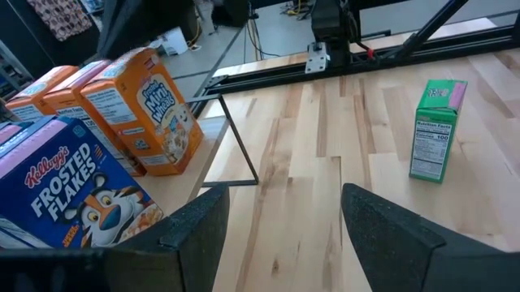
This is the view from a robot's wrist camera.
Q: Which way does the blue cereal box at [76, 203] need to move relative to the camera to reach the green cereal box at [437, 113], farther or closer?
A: farther
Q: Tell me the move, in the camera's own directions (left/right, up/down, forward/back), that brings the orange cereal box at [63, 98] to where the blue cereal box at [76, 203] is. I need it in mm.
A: 61 right, 88 down, 67 back
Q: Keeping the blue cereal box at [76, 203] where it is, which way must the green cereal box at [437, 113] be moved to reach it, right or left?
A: left
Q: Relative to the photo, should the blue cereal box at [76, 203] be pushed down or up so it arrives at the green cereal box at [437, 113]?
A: up
